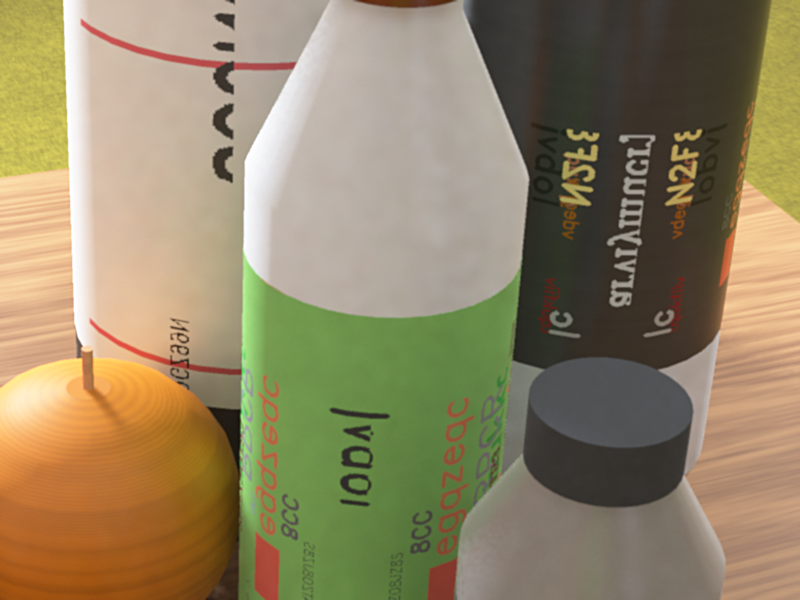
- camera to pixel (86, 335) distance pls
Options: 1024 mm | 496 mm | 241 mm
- 496 mm
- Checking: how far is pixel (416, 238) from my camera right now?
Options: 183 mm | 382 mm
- 382 mm
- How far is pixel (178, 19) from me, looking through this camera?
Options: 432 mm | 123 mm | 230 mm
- 432 mm
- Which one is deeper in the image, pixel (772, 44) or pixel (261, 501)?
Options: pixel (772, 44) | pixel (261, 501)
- pixel (772, 44)
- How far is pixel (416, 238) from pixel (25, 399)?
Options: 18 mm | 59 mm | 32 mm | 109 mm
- 109 mm
